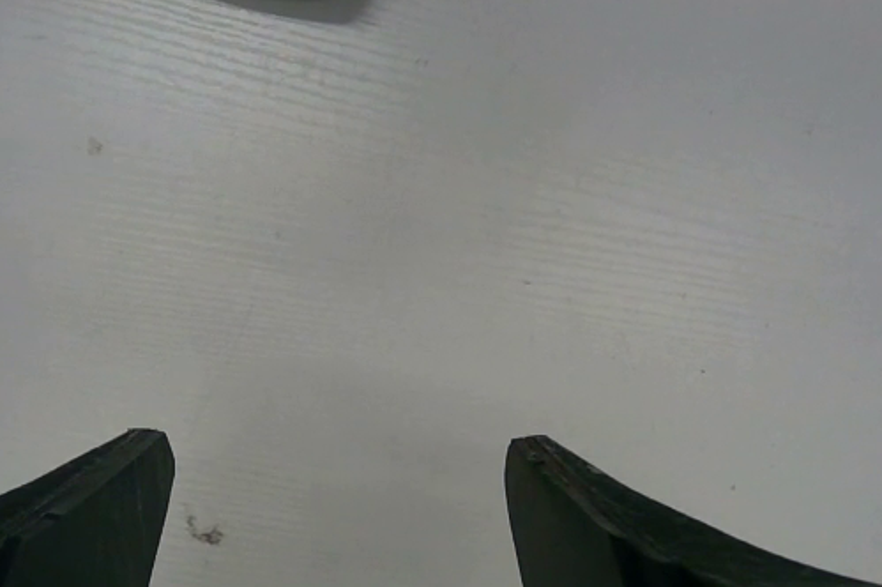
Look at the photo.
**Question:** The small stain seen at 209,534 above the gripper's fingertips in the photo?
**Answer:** no

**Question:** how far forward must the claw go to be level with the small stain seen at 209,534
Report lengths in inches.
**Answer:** 1.9 in

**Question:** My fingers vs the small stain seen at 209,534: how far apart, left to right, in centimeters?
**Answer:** 5.9 cm left

